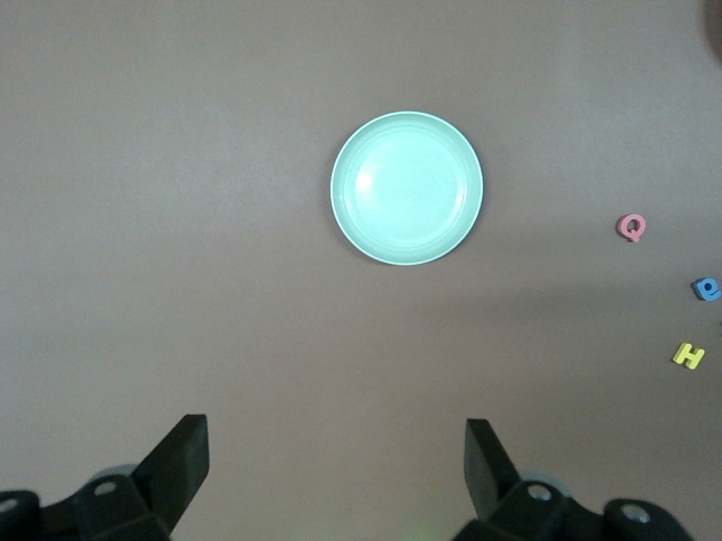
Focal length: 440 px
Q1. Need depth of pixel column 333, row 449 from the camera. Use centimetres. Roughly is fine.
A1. Roughly 67 cm.

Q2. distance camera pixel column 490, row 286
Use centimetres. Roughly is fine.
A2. Roughly 62 cm.

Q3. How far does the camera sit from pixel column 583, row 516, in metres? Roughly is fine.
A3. Roughly 0.10 m.

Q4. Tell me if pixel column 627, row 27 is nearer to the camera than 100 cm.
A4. Yes.

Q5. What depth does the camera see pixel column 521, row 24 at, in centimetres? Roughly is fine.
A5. Roughly 56 cm.

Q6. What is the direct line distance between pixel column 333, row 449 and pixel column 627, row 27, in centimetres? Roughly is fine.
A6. Roughly 71 cm.

